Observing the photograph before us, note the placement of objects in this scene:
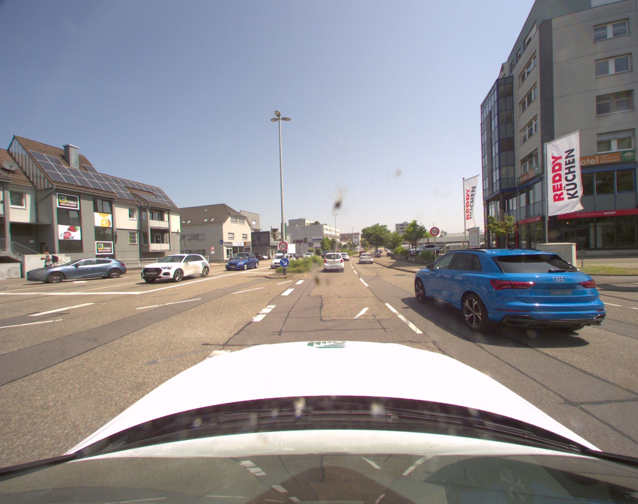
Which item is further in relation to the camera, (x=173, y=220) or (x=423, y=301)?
(x=173, y=220)

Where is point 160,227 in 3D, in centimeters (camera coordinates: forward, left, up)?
(3281, 2244, 320)

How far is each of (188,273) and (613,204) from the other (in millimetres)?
32331

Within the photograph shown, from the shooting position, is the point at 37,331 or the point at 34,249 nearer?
the point at 37,331

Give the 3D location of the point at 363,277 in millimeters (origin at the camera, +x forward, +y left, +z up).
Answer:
(14903, -2502, -1649)

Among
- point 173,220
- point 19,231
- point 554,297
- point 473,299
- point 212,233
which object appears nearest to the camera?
point 554,297

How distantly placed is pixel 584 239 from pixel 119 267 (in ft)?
131

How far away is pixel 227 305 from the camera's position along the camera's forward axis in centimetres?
713

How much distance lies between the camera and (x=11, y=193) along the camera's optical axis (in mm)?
21073

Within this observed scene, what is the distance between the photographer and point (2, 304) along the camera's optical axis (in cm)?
794

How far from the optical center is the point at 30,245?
2192 centimetres

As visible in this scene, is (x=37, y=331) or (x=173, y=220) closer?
(x=37, y=331)

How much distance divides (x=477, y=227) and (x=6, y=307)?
22.9 m

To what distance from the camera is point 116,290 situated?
1080 cm

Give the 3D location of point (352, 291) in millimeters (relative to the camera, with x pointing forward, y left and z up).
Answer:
(9393, -1127, -1581)

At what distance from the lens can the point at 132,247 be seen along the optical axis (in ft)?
100

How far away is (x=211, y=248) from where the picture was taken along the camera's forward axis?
4216cm

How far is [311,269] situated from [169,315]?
12905mm

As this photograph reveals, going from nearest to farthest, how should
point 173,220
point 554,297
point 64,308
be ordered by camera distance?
point 554,297, point 64,308, point 173,220

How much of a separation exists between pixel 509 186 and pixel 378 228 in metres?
38.9

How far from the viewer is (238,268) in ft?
69.5

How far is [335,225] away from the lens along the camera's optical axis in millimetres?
57724

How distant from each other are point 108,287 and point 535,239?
32.9 meters
